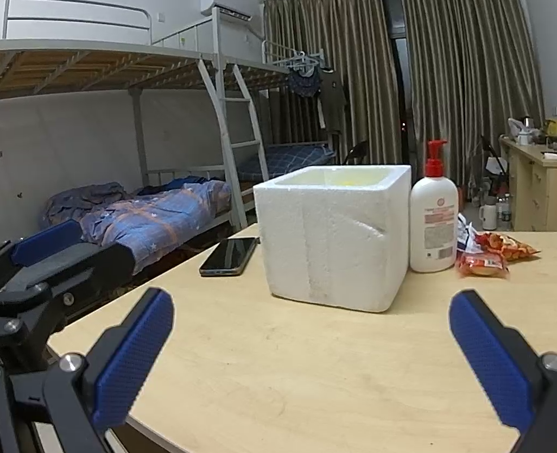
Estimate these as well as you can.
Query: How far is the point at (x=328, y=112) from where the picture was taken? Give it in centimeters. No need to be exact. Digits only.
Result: 346
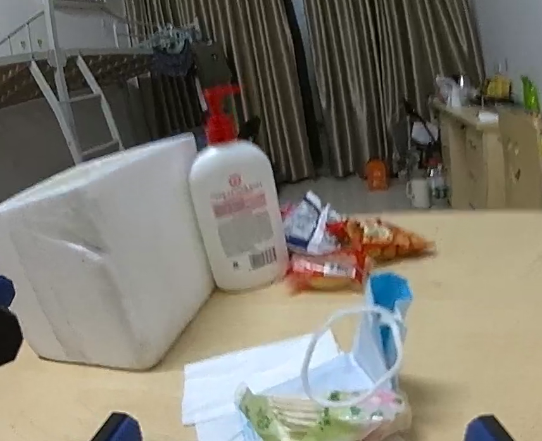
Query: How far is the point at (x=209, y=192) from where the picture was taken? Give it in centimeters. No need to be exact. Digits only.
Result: 35
